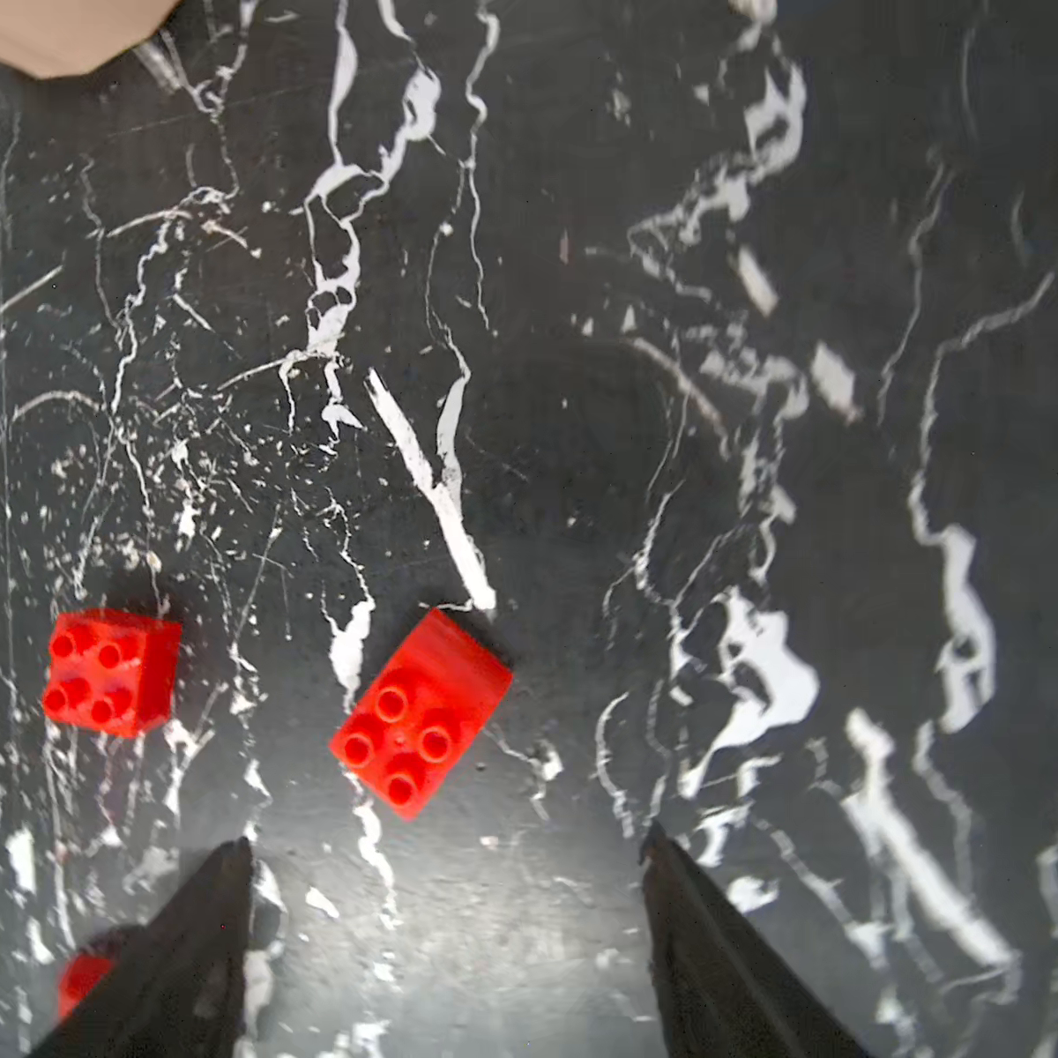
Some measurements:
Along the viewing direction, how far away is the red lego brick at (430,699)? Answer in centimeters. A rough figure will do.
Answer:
~17 cm
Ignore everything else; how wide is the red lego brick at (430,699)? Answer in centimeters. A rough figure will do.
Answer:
~3 cm
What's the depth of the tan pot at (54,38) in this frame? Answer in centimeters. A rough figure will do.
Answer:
~19 cm
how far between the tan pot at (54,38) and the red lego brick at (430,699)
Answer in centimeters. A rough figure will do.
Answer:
~22 cm
